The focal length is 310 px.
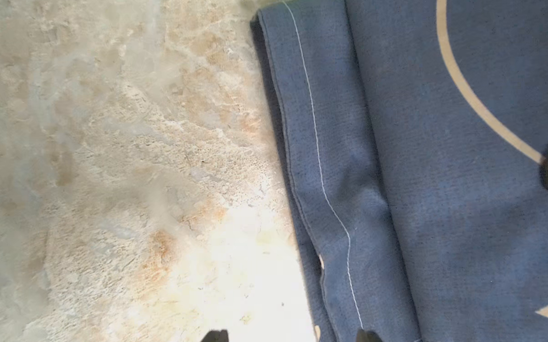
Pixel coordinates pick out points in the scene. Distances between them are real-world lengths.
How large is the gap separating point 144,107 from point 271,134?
0.220 ft

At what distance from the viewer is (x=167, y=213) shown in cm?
16.6

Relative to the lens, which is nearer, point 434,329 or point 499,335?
point 499,335

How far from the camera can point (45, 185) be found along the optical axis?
157mm

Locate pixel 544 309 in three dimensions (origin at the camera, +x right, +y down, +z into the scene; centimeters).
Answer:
(13.1, 6.3, 14.0)

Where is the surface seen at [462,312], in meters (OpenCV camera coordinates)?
(0.100, 0.070, 0.157)

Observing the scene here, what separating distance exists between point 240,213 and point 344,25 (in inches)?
4.71

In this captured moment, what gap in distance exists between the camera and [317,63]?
0.571ft

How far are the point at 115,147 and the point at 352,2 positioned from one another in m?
0.149

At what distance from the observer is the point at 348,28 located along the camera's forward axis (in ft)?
0.582

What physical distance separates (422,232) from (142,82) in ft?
0.549

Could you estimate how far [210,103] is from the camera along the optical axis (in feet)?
0.552

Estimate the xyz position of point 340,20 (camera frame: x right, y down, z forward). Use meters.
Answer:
(0.040, -0.084, 0.176)

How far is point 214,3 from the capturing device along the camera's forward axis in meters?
0.168

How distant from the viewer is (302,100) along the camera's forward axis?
0.172m

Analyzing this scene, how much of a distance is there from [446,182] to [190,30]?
15.5 cm

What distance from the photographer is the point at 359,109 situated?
0.580 ft

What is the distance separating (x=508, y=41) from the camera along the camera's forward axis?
0.140 meters

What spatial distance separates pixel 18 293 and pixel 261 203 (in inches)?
4.74
